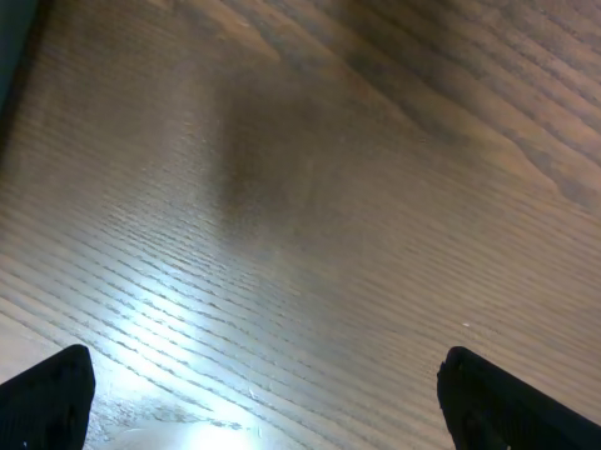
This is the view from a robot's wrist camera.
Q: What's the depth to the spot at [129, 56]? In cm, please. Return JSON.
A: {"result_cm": 19.1}
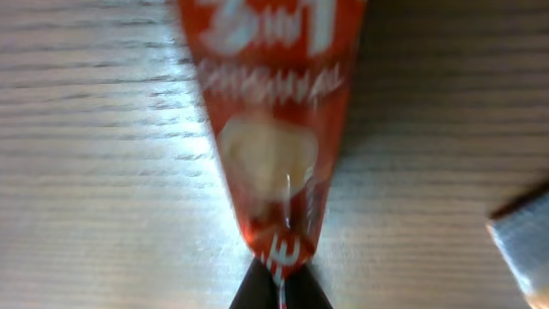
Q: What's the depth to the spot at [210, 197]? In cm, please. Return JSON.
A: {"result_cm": 9.1}
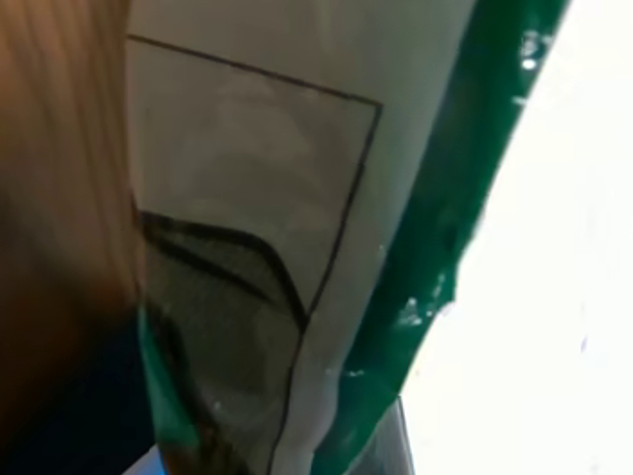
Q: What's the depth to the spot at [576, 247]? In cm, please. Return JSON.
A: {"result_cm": 18.1}
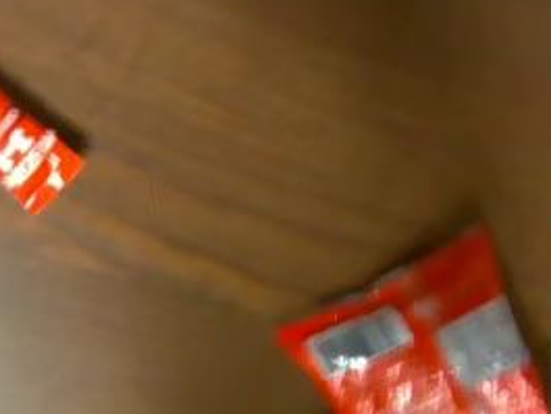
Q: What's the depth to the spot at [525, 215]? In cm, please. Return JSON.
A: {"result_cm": 38.2}
